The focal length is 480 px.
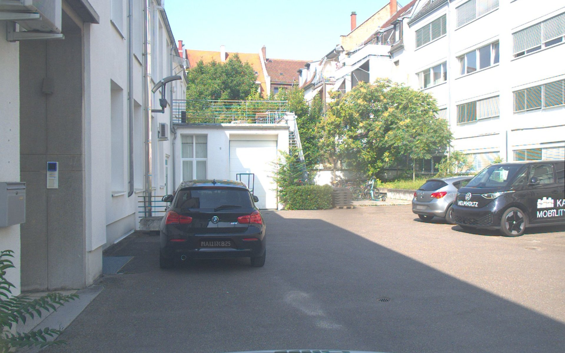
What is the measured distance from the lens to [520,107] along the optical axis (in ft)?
86.4

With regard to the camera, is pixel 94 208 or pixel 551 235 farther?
pixel 551 235

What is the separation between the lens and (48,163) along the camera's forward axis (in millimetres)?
6159

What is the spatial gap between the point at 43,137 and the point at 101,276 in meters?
2.05

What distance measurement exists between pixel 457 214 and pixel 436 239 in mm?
1979

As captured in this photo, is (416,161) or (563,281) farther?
(416,161)

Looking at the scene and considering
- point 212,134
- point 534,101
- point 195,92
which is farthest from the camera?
point 195,92

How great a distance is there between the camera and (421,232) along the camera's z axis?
12.9 m

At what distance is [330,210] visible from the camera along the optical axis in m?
21.0

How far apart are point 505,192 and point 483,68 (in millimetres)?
18932

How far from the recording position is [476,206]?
12.6 meters

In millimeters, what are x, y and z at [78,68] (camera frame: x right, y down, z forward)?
(-2745, -1321, 6255)

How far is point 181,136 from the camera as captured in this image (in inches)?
911

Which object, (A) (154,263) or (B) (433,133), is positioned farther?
(B) (433,133)

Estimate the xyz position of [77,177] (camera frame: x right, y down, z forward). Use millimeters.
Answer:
(-2758, 52, 6246)

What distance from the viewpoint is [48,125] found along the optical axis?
20.2 feet

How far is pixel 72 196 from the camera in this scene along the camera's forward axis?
246 inches

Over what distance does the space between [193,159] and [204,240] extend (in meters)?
16.6

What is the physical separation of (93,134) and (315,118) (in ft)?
100.0

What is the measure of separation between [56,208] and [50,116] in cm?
114

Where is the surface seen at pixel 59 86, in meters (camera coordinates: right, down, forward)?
(-2.97, -1.09, 6.19)

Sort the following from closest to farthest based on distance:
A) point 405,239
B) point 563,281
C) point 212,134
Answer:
point 563,281
point 405,239
point 212,134

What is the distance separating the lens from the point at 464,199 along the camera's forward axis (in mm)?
12993
